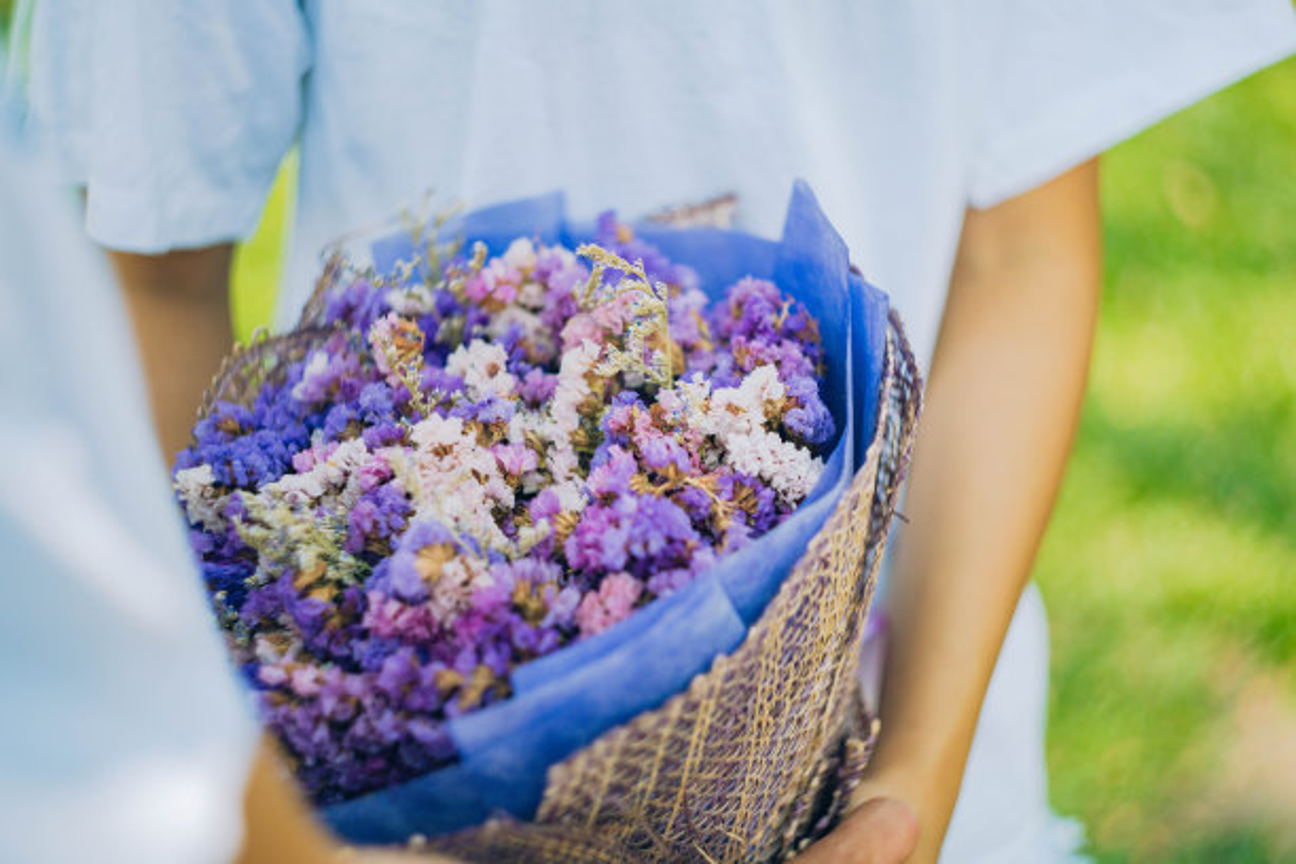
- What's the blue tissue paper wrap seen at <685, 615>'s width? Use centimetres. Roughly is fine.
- Approx. 25 centimetres
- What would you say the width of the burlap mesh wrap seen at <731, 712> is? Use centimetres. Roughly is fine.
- Approx. 29 centimetres
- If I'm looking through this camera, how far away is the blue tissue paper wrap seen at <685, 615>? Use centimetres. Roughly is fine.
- Approx. 50 centimetres
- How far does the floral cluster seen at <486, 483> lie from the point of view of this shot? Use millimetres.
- Approx. 564 millimetres
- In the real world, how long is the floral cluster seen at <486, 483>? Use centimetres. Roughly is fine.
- Approx. 26 centimetres
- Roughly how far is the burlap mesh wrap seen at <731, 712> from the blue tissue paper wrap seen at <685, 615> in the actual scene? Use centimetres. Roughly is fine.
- Approx. 5 centimetres
